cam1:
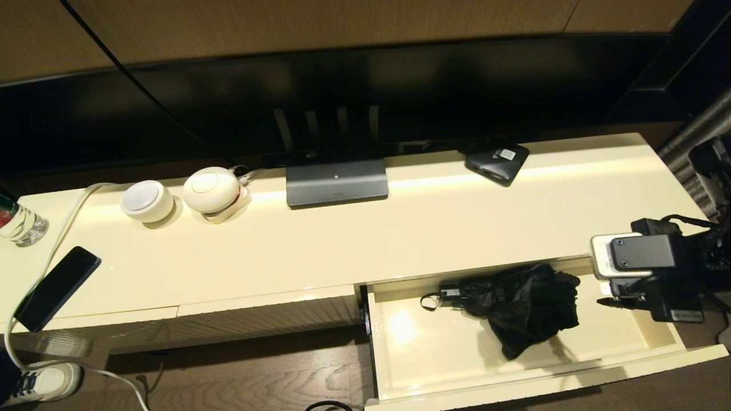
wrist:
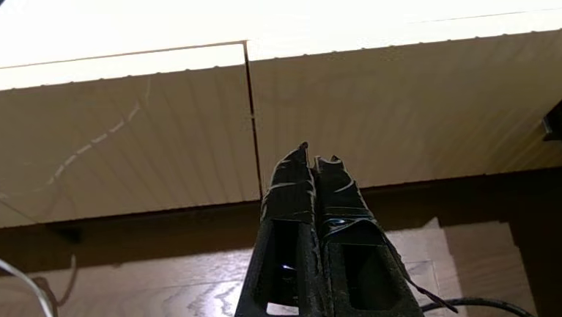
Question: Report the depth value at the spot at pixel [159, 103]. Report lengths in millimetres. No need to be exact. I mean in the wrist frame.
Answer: 399 millimetres

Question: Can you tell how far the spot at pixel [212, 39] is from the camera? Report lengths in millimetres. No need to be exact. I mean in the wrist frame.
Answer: 370 millimetres

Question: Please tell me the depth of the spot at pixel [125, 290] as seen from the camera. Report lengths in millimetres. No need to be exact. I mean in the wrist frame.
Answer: 750 millimetres

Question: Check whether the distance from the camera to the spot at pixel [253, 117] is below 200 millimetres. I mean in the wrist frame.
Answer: No

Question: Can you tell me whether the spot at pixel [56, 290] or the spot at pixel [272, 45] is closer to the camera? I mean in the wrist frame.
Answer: The spot at pixel [272, 45]

